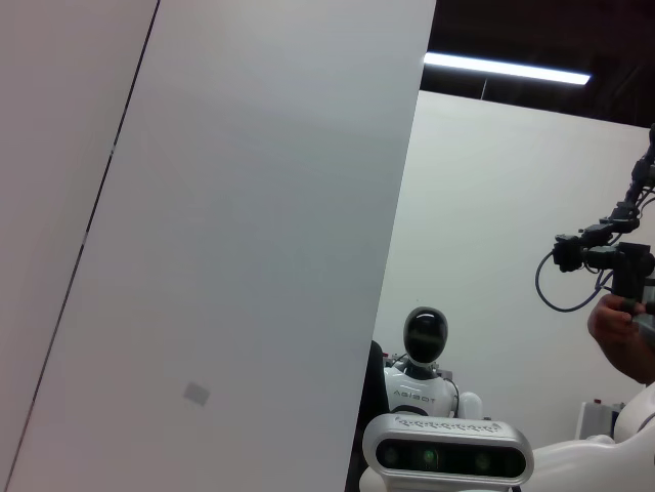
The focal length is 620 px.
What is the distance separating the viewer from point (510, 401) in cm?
278.0

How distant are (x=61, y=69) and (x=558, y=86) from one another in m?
3.939

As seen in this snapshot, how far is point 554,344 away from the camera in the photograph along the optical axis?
2.856 metres

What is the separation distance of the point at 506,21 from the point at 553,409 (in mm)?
2240

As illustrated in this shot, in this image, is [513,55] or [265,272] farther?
[513,55]

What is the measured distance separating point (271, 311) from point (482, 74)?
12.009 ft

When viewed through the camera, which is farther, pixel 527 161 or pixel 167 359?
pixel 527 161

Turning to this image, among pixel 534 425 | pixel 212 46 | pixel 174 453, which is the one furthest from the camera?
pixel 534 425

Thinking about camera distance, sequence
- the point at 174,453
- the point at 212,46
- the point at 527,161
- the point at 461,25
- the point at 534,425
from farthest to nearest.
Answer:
the point at 461,25 → the point at 527,161 → the point at 534,425 → the point at 212,46 → the point at 174,453

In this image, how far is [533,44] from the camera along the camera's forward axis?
3.805 metres

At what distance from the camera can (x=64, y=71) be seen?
2.384ft

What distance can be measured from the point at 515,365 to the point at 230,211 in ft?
7.530

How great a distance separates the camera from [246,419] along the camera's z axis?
0.764 meters

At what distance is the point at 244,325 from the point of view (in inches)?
31.22

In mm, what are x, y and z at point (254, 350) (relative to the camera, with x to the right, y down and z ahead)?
(-83, 128, 785)

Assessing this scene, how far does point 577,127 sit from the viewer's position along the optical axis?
318.8cm

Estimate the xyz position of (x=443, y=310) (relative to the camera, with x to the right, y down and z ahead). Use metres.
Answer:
(0.572, 0.287, 2.899)

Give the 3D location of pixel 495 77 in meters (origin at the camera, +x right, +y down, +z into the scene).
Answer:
(1.156, -1.129, 4.145)

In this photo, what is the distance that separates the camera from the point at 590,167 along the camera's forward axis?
10.244 feet

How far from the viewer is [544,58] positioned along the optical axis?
12.777 feet

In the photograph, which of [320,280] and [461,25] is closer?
[320,280]

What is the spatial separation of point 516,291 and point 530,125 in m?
0.882

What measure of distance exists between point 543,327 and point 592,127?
3.543 ft
